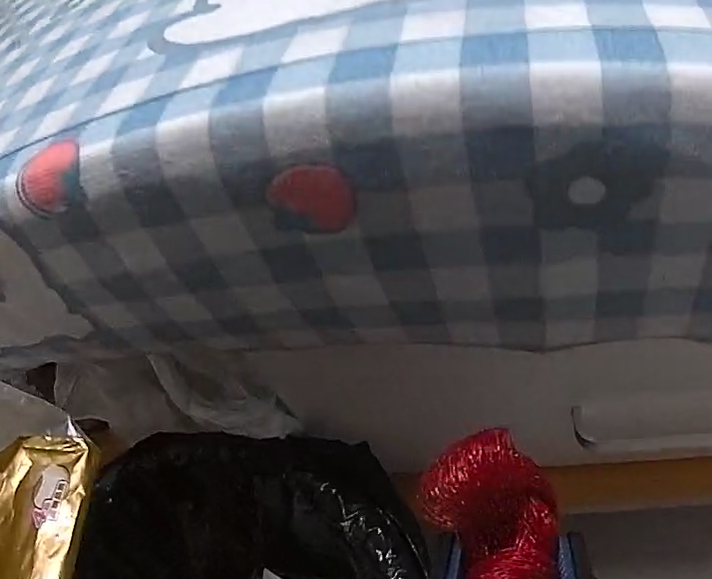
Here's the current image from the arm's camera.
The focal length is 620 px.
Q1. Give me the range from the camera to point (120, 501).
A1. Around 34.0 cm.

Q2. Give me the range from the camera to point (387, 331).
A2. Around 19.5 cm.

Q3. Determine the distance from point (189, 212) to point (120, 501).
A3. Around 25.2 cm.

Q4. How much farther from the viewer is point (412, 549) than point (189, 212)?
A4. Around 10.9 cm.

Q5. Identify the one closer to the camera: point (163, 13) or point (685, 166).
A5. Point (685, 166).

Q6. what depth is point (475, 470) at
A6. Around 10.5 cm.

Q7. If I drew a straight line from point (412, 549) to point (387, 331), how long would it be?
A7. Around 13.0 cm.

